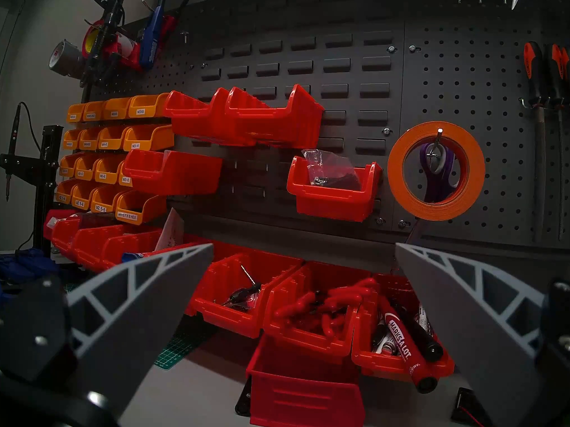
The vertical direction in the picture that takes the orange tape to the pegboard at column 338, row 35 is up.
toward the orange tape, the camera-relative depth direction for the pegboard at column 338, row 35: closer
Carrying the orange tape to the pegboard at column 338, row 35 means a horizontal move to the left in the frame.
